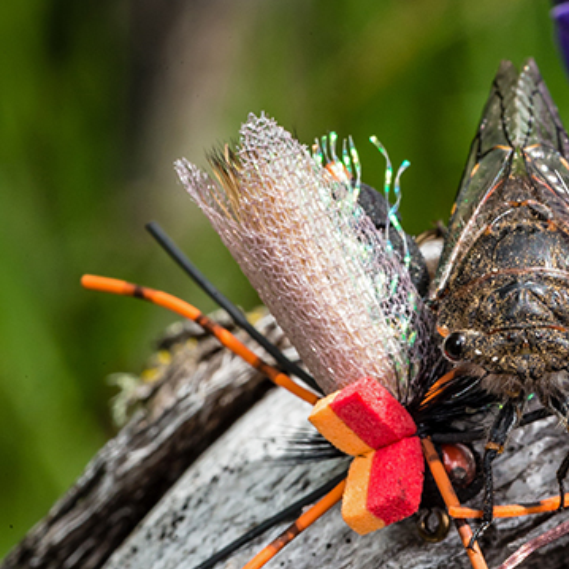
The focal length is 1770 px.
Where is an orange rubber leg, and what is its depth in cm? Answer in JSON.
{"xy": [479, 568], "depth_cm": 12.6}
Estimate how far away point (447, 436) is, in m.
0.133
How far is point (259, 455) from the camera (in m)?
0.151
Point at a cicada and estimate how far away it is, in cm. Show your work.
Position in the image: (525, 270)
Endpoints: (509, 64), (563, 498)
Span in pixels = √((563 − 509)² + (498 − 64)²) = 437 px
Real span ≈ 3.2 cm
Distance = focal length × real span / span in pixels = 1770 × 3.2 / 437 = 13.0 cm
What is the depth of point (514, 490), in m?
0.138
